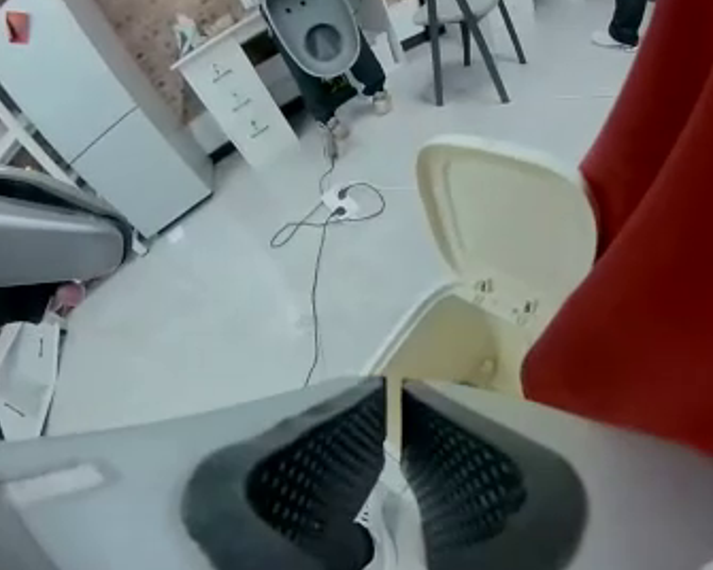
| range to the point at <194, 311> | 134 cm |
| measured depth of the point at <426, 120> | 137 cm |
| point-to-point distance the point at <426, 120>–the point at <599, 69> | 92 cm |
| extra depth of the point at <599, 69> over the point at <503, 281> | 68 cm |
| farther item, the point at <299, 58> vs the point at <333, 149> | the point at <333, 149> |
| dist the point at <333, 149> to the point at <299, 58> | 47 cm |
